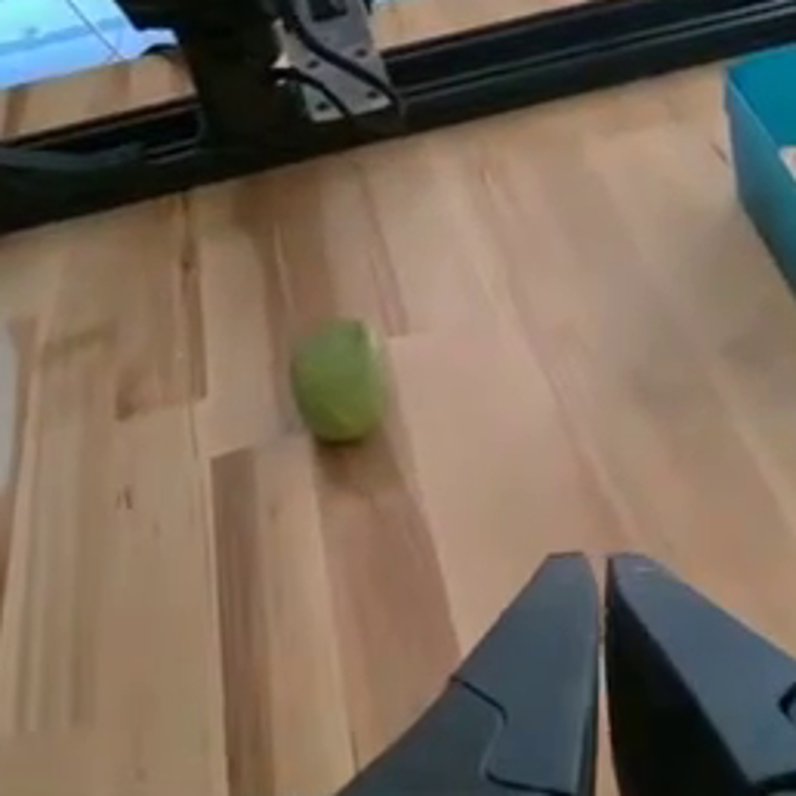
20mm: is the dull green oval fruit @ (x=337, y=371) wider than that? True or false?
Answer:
True
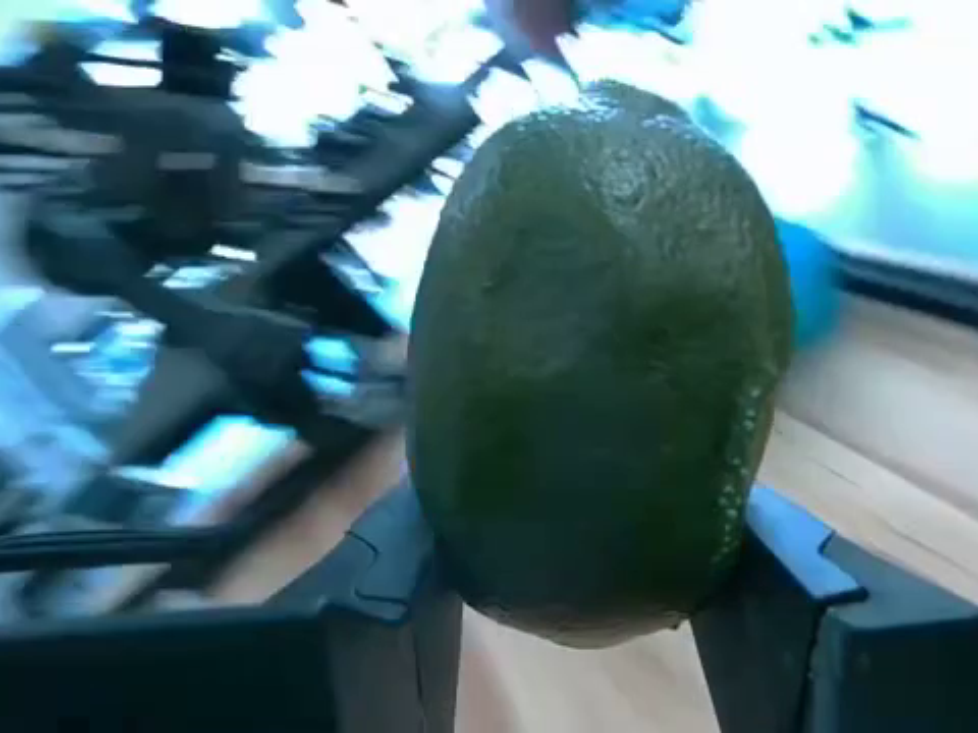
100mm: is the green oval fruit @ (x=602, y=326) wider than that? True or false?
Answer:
False
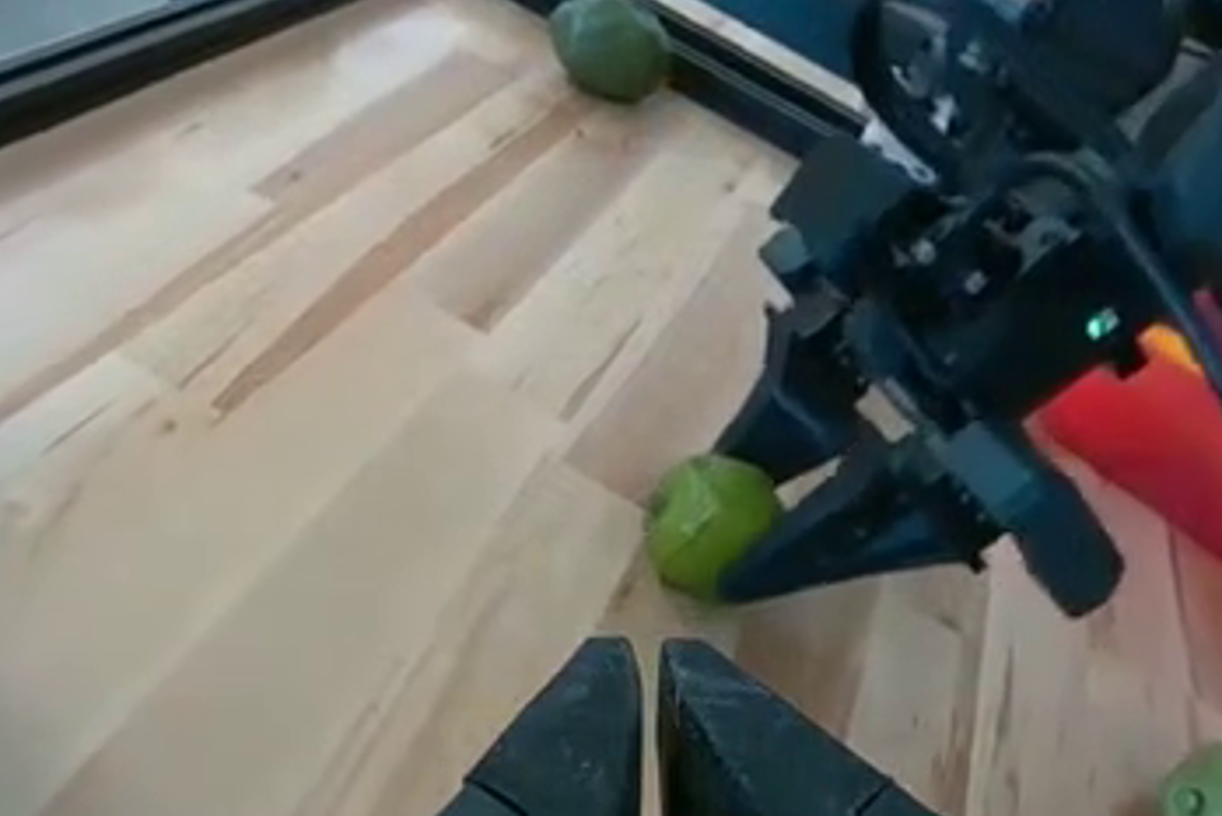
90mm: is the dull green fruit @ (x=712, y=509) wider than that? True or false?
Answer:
False
